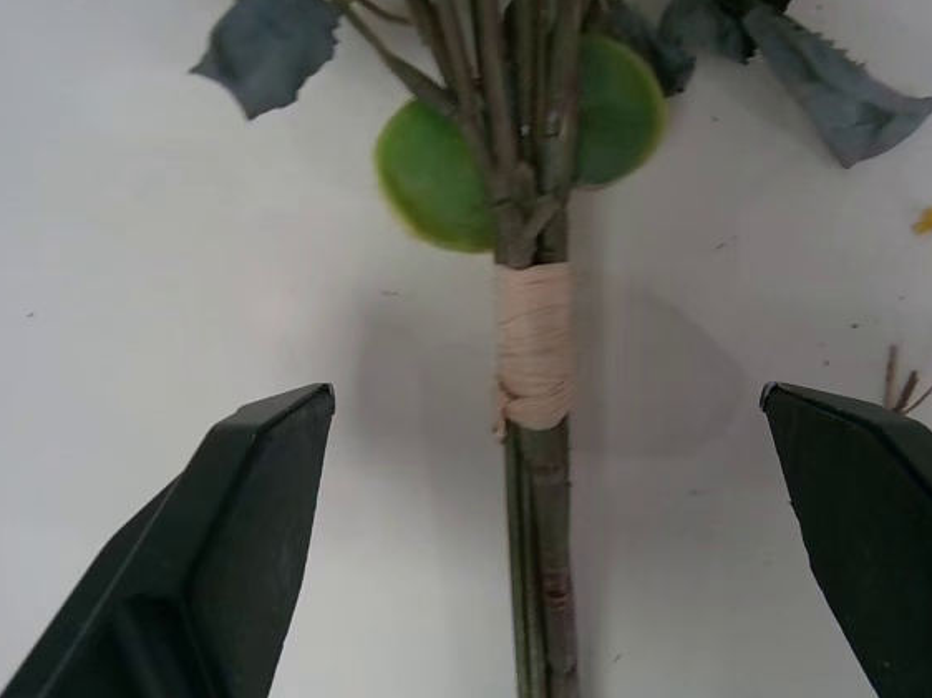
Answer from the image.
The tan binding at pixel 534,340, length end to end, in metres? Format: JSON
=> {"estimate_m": 0.027}
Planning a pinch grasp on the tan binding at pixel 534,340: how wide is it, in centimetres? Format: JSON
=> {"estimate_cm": 1.3}
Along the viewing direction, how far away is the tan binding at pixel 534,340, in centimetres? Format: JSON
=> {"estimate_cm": 10.6}
